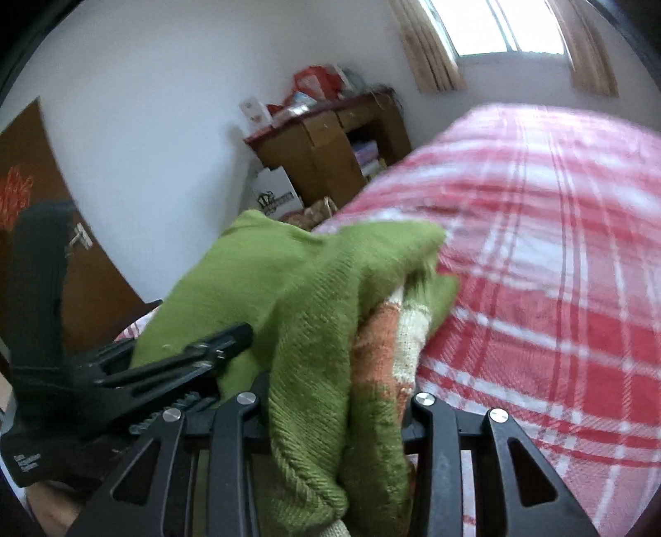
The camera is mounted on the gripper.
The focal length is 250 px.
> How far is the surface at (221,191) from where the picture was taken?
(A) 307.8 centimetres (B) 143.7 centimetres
B
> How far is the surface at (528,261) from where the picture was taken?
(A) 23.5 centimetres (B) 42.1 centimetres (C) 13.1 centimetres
C
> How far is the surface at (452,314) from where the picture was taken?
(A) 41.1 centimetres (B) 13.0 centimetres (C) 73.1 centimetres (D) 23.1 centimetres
B
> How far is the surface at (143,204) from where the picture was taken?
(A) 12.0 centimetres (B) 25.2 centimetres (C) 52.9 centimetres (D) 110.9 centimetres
D
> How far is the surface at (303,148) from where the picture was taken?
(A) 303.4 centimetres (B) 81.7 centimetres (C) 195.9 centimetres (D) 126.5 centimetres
D
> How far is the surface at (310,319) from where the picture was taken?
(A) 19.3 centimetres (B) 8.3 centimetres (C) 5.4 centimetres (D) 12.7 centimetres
B
